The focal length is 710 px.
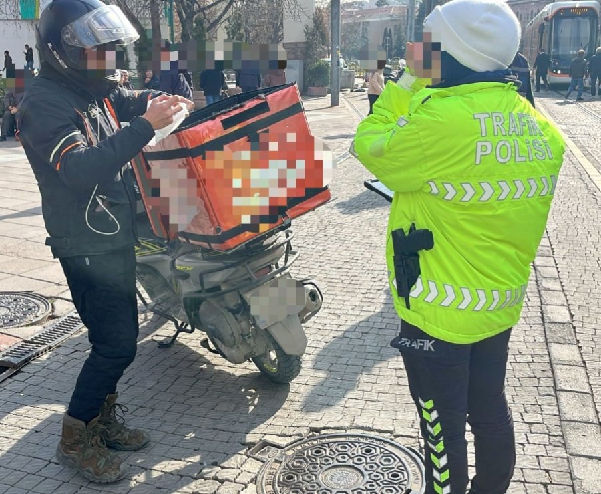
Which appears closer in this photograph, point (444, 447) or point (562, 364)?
point (444, 447)

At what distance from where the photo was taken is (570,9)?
1093 inches

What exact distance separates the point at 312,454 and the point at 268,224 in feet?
3.82

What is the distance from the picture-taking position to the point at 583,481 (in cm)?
321

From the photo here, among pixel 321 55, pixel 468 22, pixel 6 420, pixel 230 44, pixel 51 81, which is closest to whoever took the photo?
pixel 468 22

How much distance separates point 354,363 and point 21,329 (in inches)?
94.0

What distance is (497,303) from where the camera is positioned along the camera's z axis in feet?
8.23

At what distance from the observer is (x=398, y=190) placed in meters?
2.46

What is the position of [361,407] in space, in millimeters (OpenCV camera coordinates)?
(340, 892, 3953)

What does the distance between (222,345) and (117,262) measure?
0.89 metres

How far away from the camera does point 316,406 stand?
3.98 meters

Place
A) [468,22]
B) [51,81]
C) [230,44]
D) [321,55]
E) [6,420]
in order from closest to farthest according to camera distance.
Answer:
[468,22] < [51,81] < [6,420] < [230,44] < [321,55]

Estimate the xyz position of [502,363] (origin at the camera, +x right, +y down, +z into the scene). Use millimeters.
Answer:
(768, 444, 2699)

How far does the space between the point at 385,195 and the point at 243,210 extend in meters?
0.82

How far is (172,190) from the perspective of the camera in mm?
3496

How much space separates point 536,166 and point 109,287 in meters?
1.96

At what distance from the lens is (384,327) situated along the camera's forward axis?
16.7 ft

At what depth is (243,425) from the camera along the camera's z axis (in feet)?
12.5

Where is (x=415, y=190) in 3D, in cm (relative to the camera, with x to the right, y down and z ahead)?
(39, -20, 244)

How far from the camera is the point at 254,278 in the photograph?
3.88 metres

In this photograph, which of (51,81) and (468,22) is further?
(51,81)

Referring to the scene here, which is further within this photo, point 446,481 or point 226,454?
point 226,454

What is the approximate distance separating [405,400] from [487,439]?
1.30 meters
